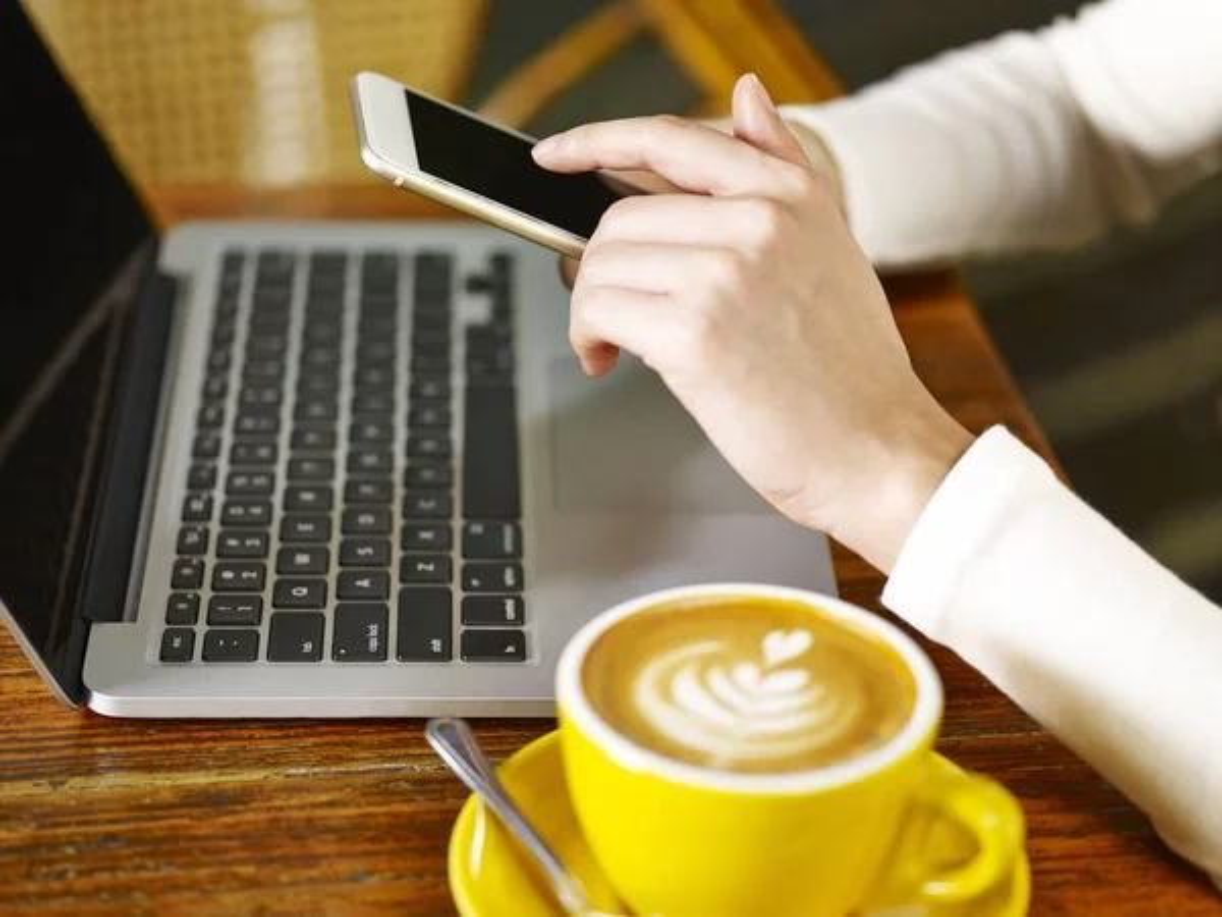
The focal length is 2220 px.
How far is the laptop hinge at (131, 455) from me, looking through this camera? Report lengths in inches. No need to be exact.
The camera is 47 inches from the laptop hinge at (131, 455).
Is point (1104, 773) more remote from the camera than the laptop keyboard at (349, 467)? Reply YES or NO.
NO
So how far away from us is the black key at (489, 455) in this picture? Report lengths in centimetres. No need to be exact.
Close to 123 centimetres.
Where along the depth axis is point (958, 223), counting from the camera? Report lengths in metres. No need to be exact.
1.41 metres or so.
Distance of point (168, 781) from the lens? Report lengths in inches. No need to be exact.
Estimated at 40 inches.
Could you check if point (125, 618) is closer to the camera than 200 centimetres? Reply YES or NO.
YES
